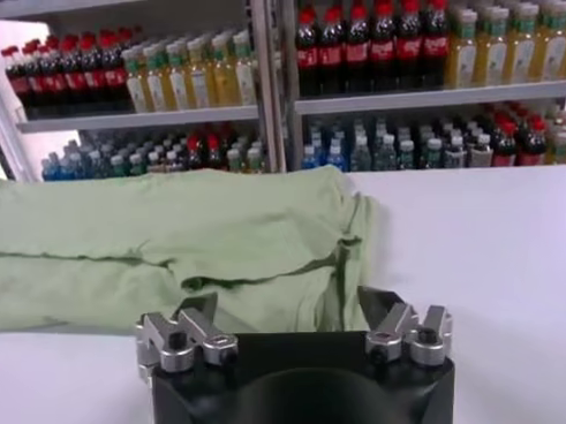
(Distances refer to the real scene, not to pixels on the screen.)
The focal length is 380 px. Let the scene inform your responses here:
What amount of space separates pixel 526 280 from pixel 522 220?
0.297 ft

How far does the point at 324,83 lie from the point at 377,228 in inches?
33.64

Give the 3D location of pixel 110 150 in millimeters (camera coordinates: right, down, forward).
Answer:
(-631, -225, 1389)

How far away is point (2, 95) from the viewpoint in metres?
1.98

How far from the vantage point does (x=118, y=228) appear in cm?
42.1

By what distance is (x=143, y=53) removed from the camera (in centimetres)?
121.7

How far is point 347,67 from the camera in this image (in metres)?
1.10

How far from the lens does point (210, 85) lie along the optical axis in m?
1.18

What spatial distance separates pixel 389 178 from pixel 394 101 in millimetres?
706

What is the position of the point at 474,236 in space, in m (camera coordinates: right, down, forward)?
(0.173, 0.022, 0.344)

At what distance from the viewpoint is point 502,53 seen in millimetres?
1010

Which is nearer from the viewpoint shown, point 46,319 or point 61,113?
point 46,319

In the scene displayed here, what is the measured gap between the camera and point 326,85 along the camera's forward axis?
113.0cm

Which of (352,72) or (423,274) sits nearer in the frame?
(423,274)

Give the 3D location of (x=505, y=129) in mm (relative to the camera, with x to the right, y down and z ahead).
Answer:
(646, -239, 1109)

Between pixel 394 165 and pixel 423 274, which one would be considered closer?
pixel 423 274

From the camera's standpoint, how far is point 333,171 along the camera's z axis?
49.0cm

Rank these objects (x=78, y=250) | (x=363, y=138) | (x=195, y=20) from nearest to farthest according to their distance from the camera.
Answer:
(x=78, y=250)
(x=363, y=138)
(x=195, y=20)

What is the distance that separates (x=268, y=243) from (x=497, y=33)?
0.98 meters

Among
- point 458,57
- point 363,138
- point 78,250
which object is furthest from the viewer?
point 363,138

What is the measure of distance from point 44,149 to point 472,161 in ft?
6.94

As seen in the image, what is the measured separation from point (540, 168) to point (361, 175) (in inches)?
8.00

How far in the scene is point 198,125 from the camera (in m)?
1.43
